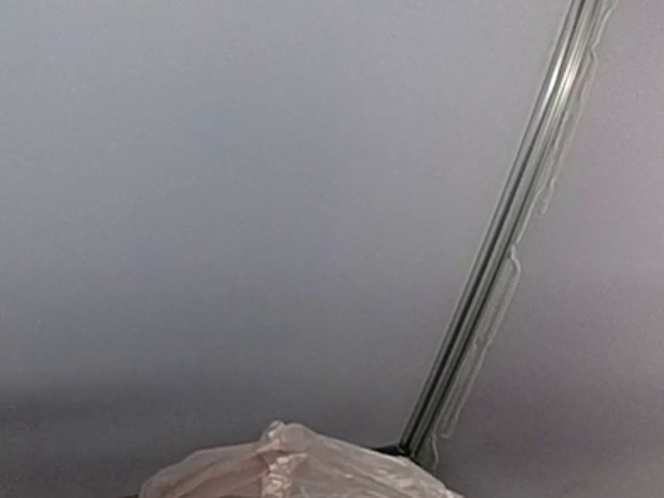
**What is the Euclidean distance between the point at column 307, row 183 and the point at column 75, row 339? In mm, please.**
About 283 mm

**What is the Euclidean distance between the point at column 497, row 464 and the point at column 261, row 287? In mm, please.**
About 475 mm

**What is the Euclidean distance between the point at column 586, row 398 and the point at column 100, row 492? In mm, please.**
About 632 mm

**I need to know which of the point at column 261, row 287 and the point at column 497, row 464 is farther from the camera.**
The point at column 497, row 464

